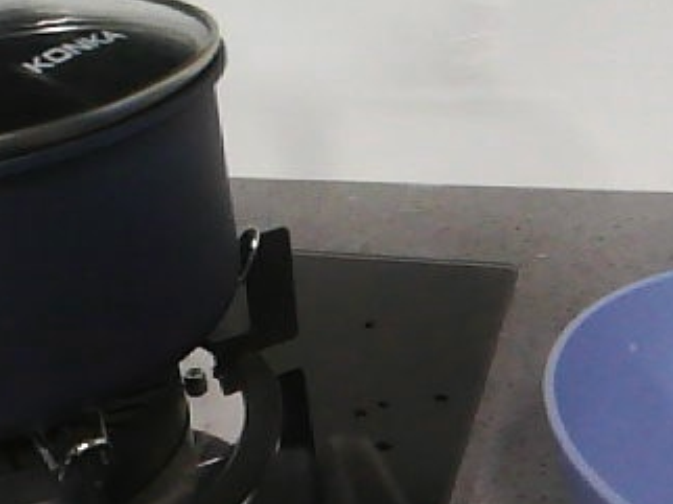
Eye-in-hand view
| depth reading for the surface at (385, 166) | 23.2 inches. |
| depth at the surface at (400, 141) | 22.8 inches. |
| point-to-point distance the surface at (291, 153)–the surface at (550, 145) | 5.9 inches. |
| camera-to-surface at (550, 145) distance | 22.2 inches. |
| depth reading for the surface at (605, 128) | 21.8 inches. |
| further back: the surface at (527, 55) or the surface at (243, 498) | The surface at (527, 55). |
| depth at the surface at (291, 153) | 23.6 inches. |
